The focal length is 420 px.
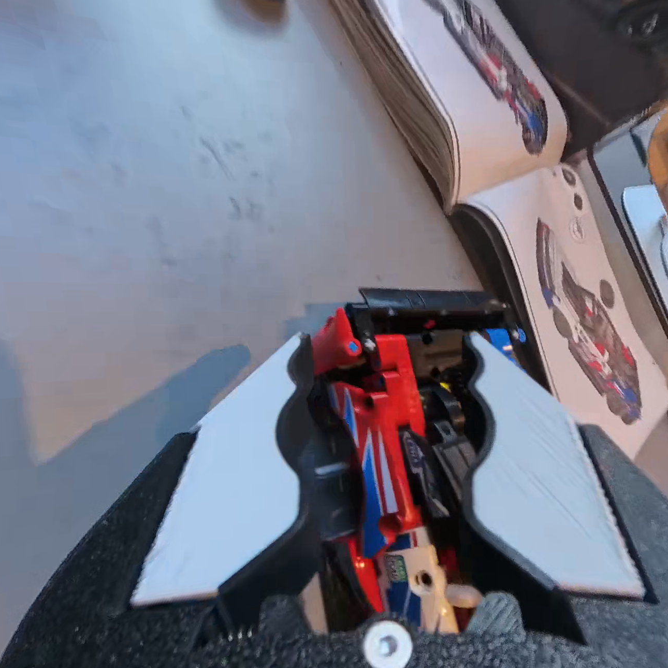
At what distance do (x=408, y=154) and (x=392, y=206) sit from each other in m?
0.051

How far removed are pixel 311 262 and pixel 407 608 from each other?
16.9 cm

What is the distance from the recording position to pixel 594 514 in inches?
2.55

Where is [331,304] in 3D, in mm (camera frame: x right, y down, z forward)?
(1, -14, 228)

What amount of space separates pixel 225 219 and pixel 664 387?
43.4 centimetres

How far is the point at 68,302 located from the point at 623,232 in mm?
528

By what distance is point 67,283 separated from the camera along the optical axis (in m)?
0.174

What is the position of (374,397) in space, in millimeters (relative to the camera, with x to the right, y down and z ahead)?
(17, 26, 164)

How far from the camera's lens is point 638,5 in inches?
13.01

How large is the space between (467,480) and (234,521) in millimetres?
43

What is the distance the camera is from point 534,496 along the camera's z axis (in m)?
0.070

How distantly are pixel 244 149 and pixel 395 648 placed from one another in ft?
0.760

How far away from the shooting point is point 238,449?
8.8cm

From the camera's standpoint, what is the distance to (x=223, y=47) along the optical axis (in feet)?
0.812

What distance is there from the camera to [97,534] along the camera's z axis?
0.073m

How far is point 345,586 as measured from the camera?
168mm

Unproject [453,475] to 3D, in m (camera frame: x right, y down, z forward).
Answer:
(0.046, 0.054, 0.149)

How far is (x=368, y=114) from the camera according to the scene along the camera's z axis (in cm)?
29.0
